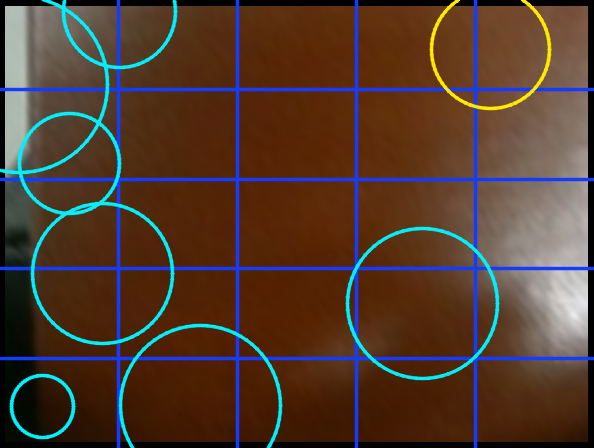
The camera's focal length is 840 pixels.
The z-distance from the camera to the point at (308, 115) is 7.0 centimetres.
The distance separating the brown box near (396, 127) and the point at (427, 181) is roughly 0.5 centimetres.
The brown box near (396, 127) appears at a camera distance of 7.0 centimetres.
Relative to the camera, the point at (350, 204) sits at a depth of 7.1 centimetres.
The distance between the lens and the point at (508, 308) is 7.2 centimetres.
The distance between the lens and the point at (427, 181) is 7.0 centimetres.
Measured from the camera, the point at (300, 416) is 7.3 centimetres away.
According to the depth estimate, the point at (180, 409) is 7.3 centimetres from the camera.
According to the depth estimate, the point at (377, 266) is 7.1 centimetres from the camera.
